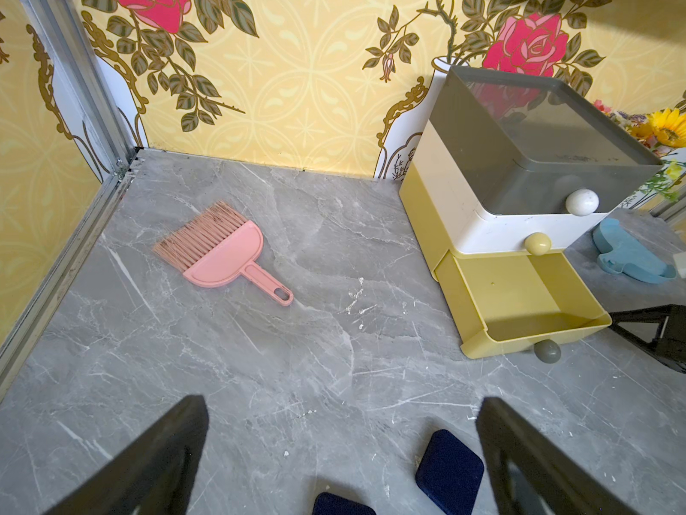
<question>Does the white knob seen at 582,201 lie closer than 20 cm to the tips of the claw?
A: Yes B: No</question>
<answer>B</answer>
